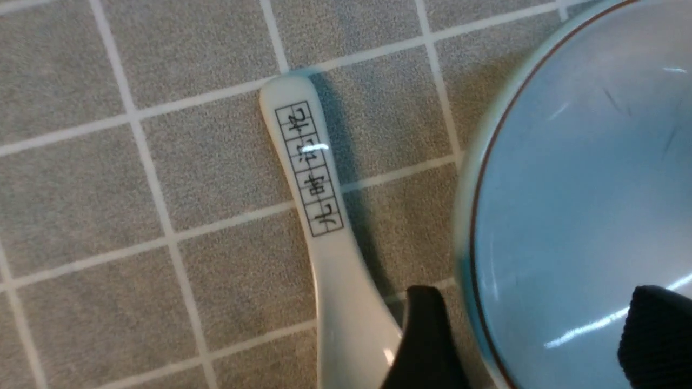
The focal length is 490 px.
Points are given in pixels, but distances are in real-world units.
From the point at (445,144) to the point at (559,278) it is 5.3 cm.
The range from the camera to the point at (590,310) is 14.9 cm.
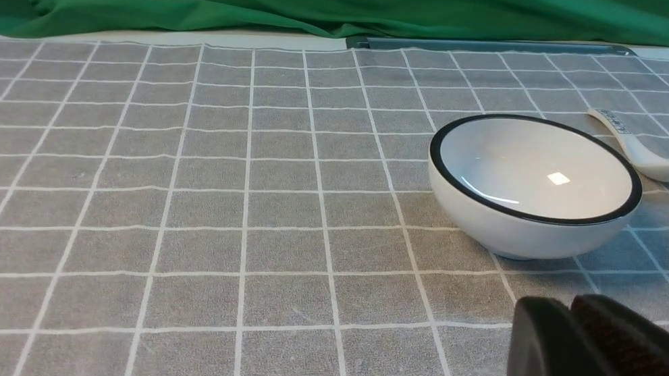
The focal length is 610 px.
From the point at (603,228) to the point at (273,257) it is 17.3 cm.
The range from the camera to the point at (295,244) is 35.3 cm.
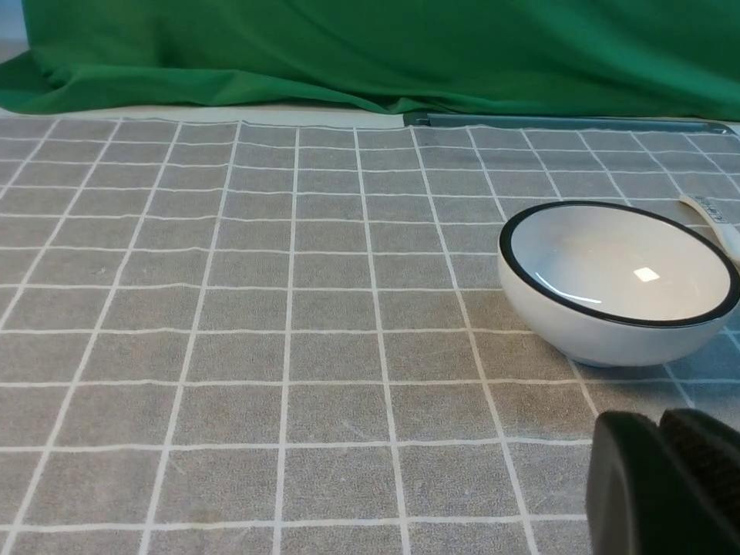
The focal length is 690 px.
From the point at (20,187) to the point at (148,389) it is 23.0 cm.
The range from the camera to the point at (144,55) is 60.6 cm.
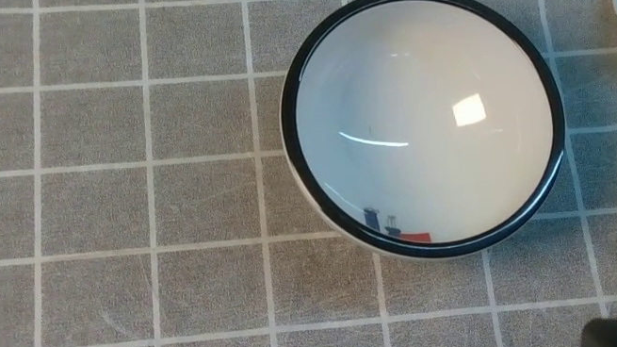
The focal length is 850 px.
From the point at (107,335) to the point at (569,211) it is 21.1 cm.
The range from the camera to the point at (569,211) is 38.8 cm.
